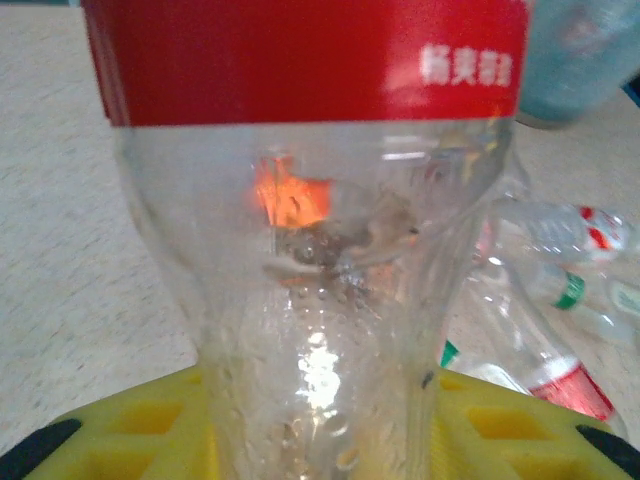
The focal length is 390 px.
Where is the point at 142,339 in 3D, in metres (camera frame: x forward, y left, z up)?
(0.323, 0.148, -0.084)

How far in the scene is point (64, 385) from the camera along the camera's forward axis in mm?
296

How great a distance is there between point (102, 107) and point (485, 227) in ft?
1.419

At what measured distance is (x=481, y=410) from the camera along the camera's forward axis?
69 millimetres

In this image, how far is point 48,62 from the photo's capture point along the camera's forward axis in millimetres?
443

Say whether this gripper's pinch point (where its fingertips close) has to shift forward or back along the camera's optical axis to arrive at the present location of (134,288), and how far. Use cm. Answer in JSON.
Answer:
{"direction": "forward", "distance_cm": 24.9}

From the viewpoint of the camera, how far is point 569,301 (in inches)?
15.37

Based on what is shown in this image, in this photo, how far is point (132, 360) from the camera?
314 millimetres

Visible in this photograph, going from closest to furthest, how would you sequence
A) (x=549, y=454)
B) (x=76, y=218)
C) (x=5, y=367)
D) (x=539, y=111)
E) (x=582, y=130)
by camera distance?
(x=549, y=454) → (x=5, y=367) → (x=76, y=218) → (x=539, y=111) → (x=582, y=130)

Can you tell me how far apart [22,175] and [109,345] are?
19.5 cm

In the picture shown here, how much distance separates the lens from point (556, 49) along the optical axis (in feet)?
1.613

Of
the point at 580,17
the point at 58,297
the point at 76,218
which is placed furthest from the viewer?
the point at 580,17

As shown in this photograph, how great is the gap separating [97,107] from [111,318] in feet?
0.806

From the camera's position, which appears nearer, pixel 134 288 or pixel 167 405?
pixel 167 405

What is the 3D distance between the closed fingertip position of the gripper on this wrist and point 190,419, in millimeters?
37

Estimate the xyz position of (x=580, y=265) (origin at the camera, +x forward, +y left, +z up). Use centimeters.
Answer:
(43.9, -29.7, -3.0)

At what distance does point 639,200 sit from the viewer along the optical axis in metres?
0.555

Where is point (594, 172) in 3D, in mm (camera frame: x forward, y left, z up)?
(563, -401, 98)

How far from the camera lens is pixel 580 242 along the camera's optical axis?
414mm

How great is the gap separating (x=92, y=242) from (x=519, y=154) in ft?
1.774

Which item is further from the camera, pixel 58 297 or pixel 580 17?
pixel 580 17

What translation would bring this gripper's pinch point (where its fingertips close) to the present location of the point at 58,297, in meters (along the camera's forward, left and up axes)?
(0.232, 0.222, -0.015)

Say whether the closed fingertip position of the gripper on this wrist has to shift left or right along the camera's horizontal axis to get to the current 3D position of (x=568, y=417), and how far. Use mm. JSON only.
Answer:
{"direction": "right", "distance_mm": 40}

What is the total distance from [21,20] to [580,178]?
29.78 inches

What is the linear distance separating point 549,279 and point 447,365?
154 millimetres

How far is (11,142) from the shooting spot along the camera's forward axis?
1.259ft

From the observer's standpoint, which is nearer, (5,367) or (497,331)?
(5,367)
